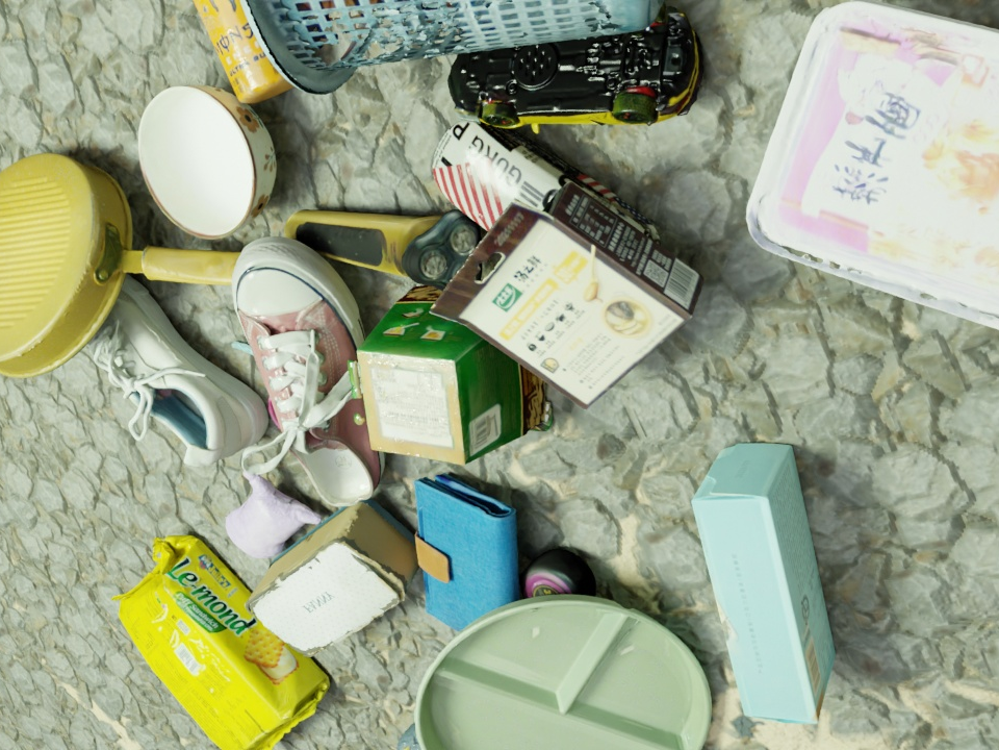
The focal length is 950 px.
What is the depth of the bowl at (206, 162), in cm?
73.2
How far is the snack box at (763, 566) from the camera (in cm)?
63.8
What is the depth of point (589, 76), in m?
0.557
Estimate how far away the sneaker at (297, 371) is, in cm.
73.6
